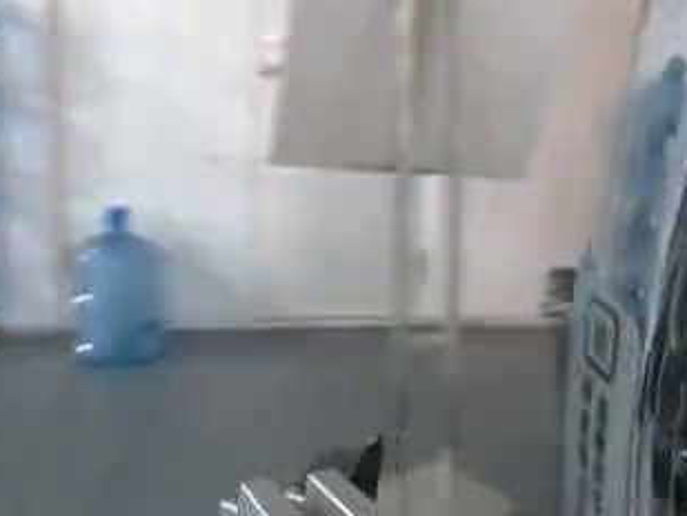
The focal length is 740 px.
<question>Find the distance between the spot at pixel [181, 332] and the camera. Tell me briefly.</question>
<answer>10.8 ft, roughly.</answer>
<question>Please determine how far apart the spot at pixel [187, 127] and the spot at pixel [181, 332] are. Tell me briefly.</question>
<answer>About 2.8 ft apart.</answer>
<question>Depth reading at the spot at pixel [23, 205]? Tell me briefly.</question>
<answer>Somewhere near 10.4 ft.</answer>
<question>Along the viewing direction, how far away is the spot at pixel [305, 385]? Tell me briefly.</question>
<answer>Looks like 8.0 ft.</answer>
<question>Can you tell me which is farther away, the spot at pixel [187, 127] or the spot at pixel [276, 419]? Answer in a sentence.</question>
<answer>The spot at pixel [187, 127] is farther.</answer>
